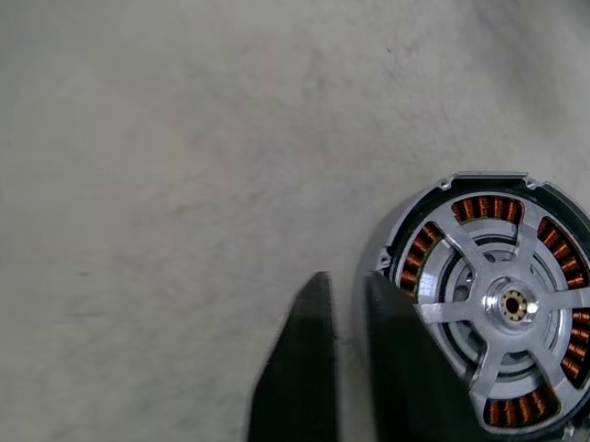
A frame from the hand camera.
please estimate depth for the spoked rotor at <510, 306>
0.118 m.
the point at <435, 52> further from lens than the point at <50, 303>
Yes.
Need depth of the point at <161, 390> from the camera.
0.120 m.
